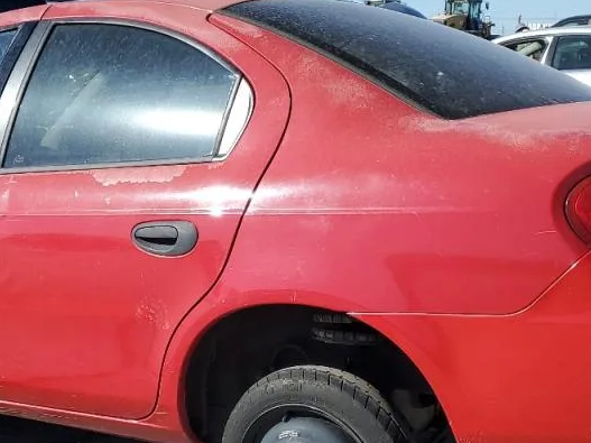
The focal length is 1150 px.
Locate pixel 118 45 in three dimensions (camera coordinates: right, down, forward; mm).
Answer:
(-548, -544, 3556)

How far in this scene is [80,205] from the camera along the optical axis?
3.34m

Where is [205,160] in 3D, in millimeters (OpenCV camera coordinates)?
(-249, -167, 3187)

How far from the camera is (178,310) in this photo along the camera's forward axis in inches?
123

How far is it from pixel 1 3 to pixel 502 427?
13.7 meters

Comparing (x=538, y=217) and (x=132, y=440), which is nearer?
(x=538, y=217)

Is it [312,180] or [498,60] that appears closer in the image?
[312,180]

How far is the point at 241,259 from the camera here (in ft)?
9.91

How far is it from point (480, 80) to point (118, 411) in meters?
1.44

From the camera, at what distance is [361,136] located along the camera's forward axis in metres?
3.02

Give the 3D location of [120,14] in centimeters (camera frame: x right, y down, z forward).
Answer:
(-55, -65, 361)

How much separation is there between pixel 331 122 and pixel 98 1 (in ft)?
3.67

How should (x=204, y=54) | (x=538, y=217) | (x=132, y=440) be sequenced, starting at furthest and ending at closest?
(x=132, y=440) → (x=204, y=54) → (x=538, y=217)

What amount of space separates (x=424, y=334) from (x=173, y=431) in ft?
2.88

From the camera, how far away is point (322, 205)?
2945 mm

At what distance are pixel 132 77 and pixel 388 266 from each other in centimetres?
111

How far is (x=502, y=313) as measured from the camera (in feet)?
8.92

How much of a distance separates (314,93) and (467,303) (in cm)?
75

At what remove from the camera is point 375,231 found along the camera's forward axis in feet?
9.39

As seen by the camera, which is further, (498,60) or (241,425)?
(498,60)

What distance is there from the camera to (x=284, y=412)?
10.1ft

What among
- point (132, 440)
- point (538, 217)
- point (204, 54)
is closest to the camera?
point (538, 217)

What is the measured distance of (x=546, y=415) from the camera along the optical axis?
2.73m
